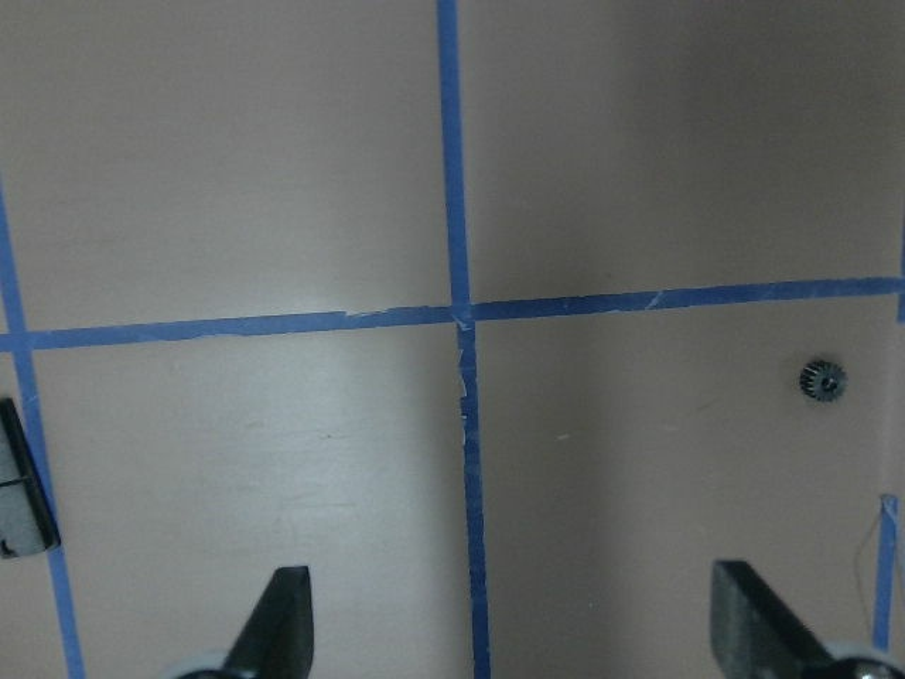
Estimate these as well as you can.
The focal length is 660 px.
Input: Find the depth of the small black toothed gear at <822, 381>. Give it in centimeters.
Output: 37.4 centimeters
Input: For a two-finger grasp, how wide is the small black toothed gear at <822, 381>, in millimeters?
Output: 28 millimeters
